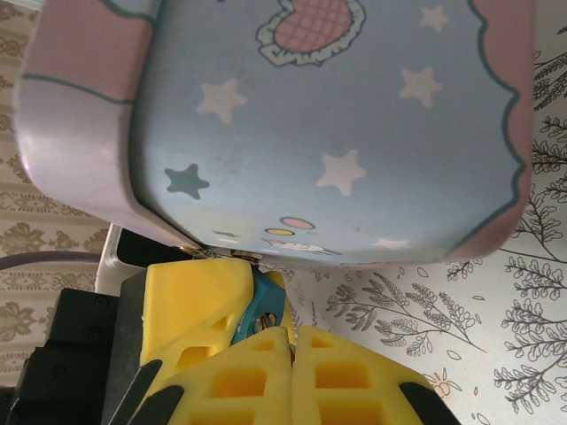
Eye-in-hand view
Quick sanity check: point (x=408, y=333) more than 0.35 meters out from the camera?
No
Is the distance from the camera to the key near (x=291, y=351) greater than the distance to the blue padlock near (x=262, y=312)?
No
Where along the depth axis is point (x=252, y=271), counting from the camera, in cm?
11.2 centimeters
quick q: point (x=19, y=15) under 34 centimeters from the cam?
No
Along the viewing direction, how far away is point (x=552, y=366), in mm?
111 millimeters
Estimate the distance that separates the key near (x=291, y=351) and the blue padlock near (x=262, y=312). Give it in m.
0.030 meters
